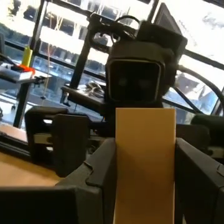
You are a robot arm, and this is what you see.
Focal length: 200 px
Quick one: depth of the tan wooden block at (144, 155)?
9.5 cm.
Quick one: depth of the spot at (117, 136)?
9.6 cm.
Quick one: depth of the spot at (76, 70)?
116.8 cm.
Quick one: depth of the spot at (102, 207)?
6.7 cm.
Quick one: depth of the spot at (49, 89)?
344.4 cm.
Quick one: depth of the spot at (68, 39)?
331.2 cm.
